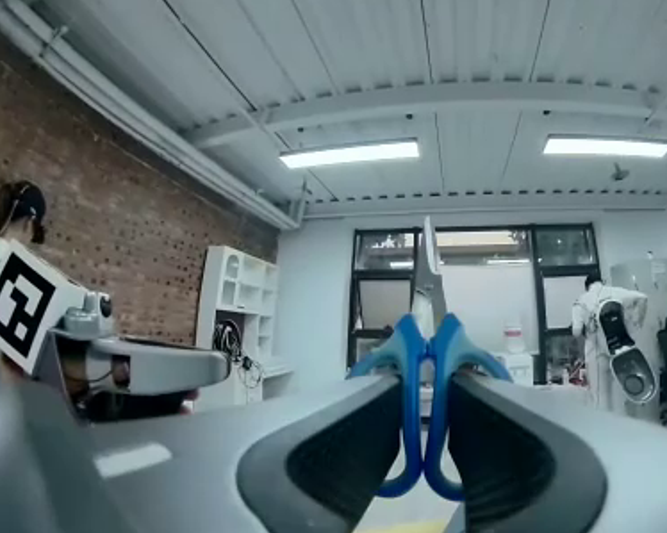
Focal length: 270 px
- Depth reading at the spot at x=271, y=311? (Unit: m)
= 3.54
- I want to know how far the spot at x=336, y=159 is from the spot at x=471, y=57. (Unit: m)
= 1.25
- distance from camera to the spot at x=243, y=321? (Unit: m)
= 3.35
